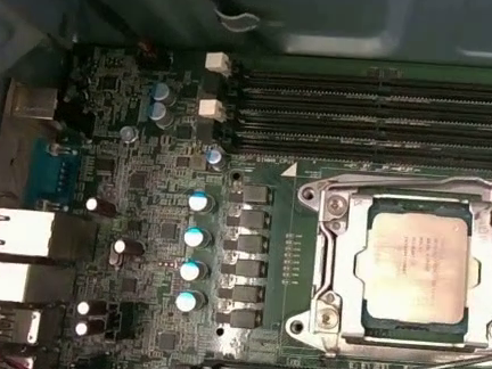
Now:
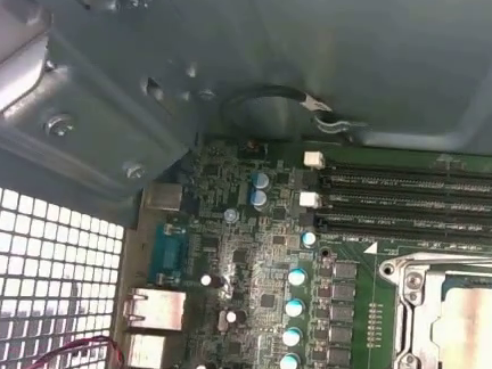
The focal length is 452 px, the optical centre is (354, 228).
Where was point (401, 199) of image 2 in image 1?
[326, 113]
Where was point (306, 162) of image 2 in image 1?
[208, 65]
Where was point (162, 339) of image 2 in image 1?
[25, 268]
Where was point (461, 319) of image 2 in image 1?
[391, 250]
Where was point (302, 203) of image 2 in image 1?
[201, 112]
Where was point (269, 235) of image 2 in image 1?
[172, 156]
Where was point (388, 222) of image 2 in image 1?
[311, 140]
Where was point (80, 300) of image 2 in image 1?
out of view
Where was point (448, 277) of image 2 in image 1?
[376, 201]
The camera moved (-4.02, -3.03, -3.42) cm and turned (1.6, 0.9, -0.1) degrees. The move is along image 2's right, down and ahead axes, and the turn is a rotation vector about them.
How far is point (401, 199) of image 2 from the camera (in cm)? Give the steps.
In image 1: (326, 113)
Lens distortion: small
With the camera's turn undone = (326, 113) rotated by (-1.6, -0.9, 0.1) degrees = (319, 126)
Disparity in x = 319 - 401 = -82 px
Pixels from centre = 319 - 354 = -35 px
Depth = (focal length * move right - pixels from centre * move ahead) / disparity = (452 * (-4.02) - (-35) * (-3.42)) / (-82) = (-1817.04 - 119.7) / (-82) = -1936.74 / (-82) = 23.6 cm
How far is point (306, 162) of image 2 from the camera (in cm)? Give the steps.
In image 1: (208, 65)
Lens distortion: small
With the camera's turn undone = (208, 65) rotated by (-1.6, -0.9, 0.1) degrees = (202, 78)
Disparity in x = 202 - 306 = -104 px
Pixels from centre = 202 - 354 = -152 px
Depth = (focal length * move right - pixels from centre * move ahead) / disparity = (452 * (-4.02) - (-152) * (-3.42)) / (-104) = (-1817.04 - 519.84) / (-104) = -2336.88 / (-104) = 22.5 cm
